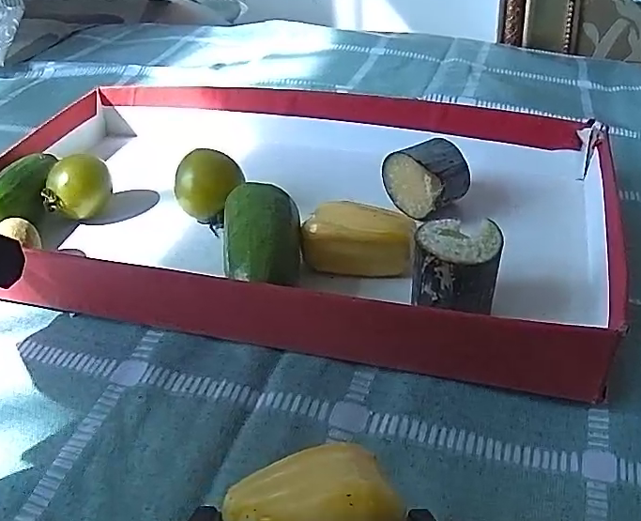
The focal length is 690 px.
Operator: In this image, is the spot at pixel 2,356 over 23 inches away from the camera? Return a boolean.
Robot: false
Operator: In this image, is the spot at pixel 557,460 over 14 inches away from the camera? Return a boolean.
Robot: false
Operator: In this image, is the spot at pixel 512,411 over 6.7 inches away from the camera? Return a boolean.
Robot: true
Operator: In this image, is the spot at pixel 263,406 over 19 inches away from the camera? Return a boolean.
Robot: false
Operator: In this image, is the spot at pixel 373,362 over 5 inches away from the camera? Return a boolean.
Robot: true
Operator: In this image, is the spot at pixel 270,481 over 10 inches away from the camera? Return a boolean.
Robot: false
